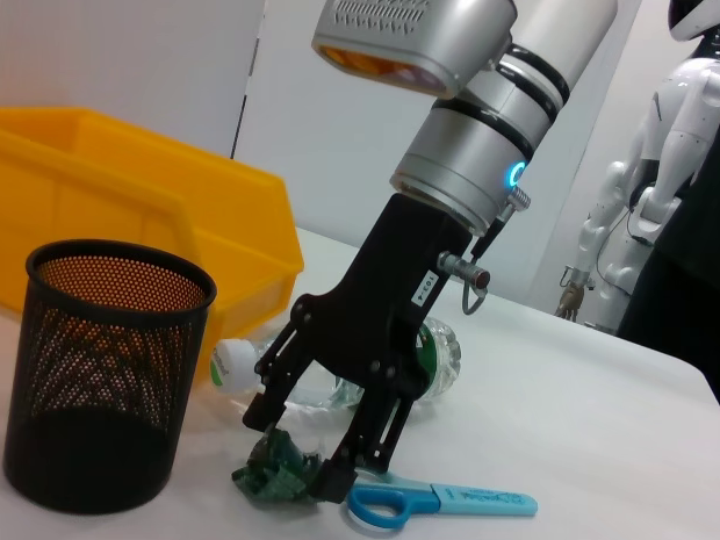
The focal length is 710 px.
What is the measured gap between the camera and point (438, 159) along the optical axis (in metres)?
0.344

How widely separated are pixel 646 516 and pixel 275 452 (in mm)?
259

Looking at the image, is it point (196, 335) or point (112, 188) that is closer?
point (196, 335)

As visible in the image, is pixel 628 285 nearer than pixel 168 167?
No

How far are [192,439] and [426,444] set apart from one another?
0.155 m

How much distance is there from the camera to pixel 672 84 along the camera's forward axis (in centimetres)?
195.9

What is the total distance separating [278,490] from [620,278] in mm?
1798

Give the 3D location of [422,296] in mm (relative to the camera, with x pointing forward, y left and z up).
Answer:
(347, -31, -13)

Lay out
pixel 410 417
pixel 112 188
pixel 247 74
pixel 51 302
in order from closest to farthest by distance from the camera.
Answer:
pixel 51 302 < pixel 112 188 < pixel 410 417 < pixel 247 74

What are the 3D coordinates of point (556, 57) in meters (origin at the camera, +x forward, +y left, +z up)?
(0.344, -0.095, 0.102)

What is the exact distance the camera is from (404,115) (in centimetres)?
83.5

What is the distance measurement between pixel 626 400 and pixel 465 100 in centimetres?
40.1

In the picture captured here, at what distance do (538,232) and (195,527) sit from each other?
1.976 feet

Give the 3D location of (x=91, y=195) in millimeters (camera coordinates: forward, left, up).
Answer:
(428, 161, 45)

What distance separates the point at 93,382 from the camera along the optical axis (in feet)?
0.996

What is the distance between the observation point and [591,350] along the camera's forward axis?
742 mm

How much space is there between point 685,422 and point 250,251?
40.9 centimetres

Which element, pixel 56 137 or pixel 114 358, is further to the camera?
pixel 56 137

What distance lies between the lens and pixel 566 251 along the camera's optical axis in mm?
2608

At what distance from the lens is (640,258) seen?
1.941 metres

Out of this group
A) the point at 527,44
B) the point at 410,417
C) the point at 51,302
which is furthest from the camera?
the point at 410,417

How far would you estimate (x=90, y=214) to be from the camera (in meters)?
0.432

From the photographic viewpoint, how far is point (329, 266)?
769 millimetres
